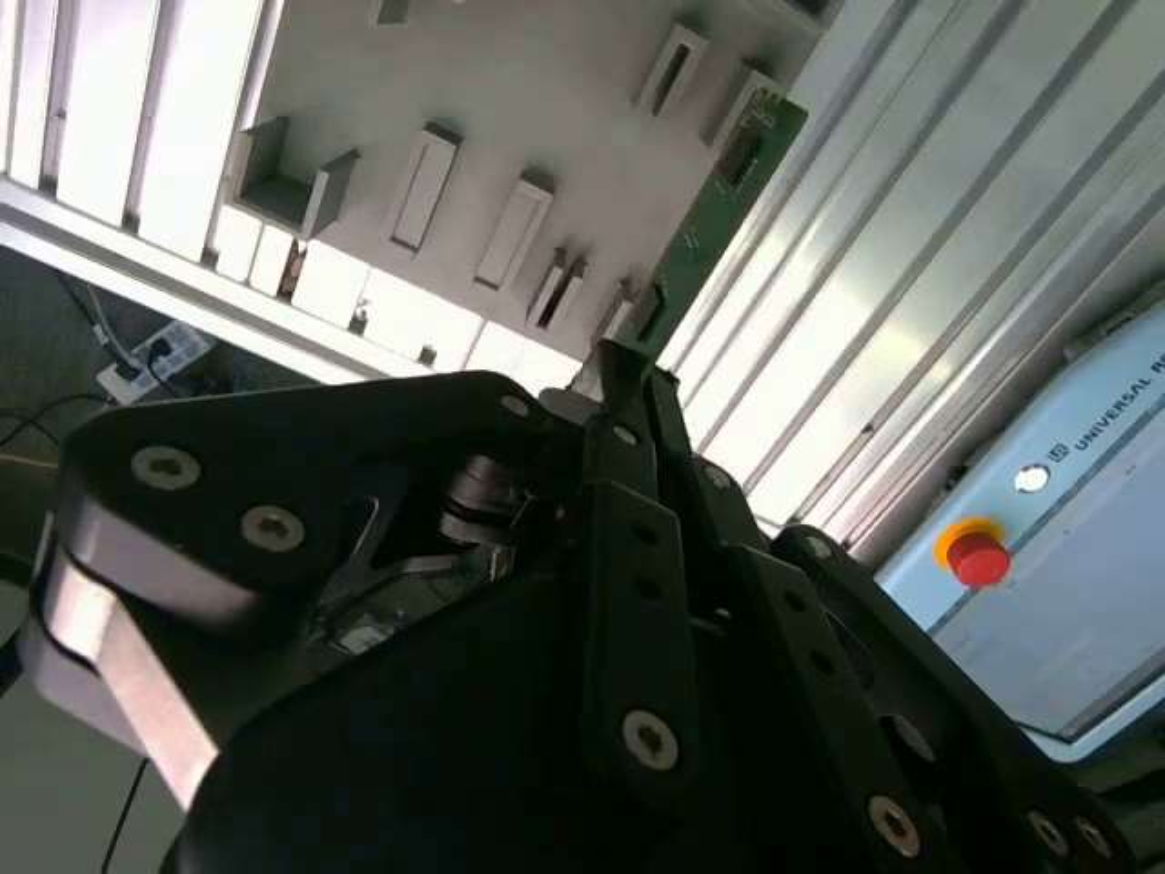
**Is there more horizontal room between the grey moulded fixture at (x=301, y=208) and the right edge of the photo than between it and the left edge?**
Yes.

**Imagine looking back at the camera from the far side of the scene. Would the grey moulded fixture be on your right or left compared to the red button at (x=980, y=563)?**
Right.

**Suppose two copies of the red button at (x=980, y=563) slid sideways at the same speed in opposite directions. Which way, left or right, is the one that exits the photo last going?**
Left.

